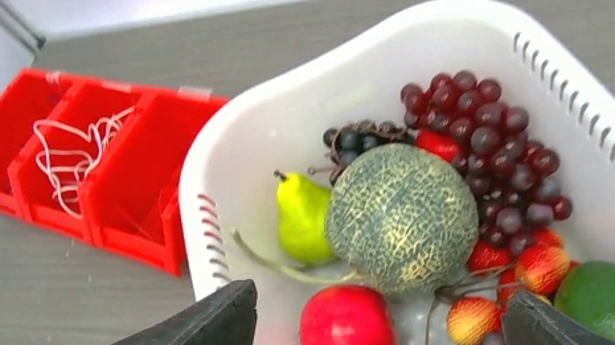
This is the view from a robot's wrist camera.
**Question:** what's the side-to-side gap from the fingers to the pear
No need to be exact. Reply in plain English.
**Answer:** It comes to 0.07 m left.

**Question:** how far do I still have to push forward to be even with the red apple at 348,337
No need to be exact. Reply in plain English.
**Answer:** 0.10 m along the approach axis.

**Question:** What forward distance along the gripper's axis separates the fingertips from the pear? No need to be exact. Reply in plain English.
**Answer:** 0.22 m forward.

**Question:** Left or right: which way must the jaws travel to line up with the red apple at 348,337? Reply in plain English.
**Answer:** Going by the photo, left.

